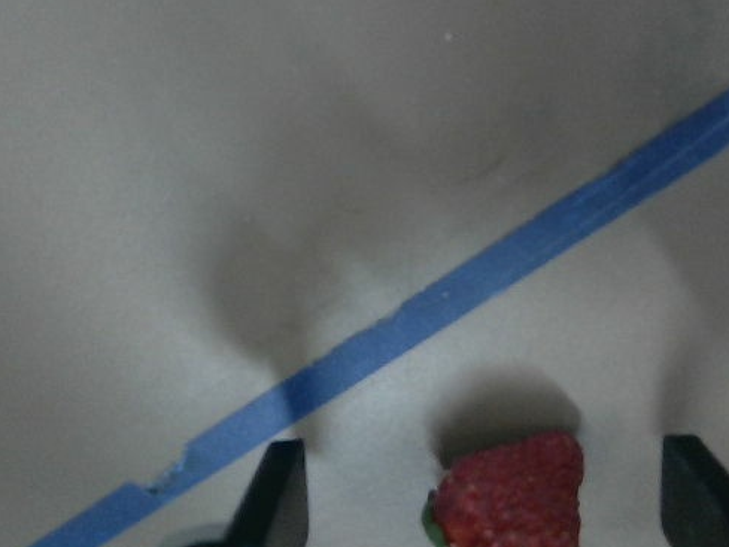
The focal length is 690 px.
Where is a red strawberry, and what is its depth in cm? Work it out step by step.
Position in the image: (504, 508)
Endpoints: (430, 500), (577, 500)
Span in the image = 577 - 430 = 147 px
True span ~ 3.0 cm
Depth = focal length * true span / span in the image = 690 * 3.0 / 147 = 14.1 cm
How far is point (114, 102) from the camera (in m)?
0.126
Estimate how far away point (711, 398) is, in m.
0.152
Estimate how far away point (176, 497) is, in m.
0.157
